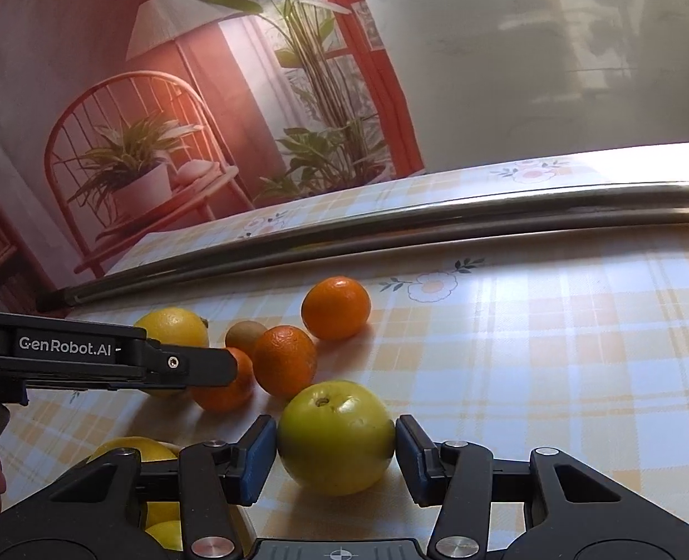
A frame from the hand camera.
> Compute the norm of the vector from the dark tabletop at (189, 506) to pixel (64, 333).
I don't see a dark tabletop.
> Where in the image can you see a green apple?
(336, 437)
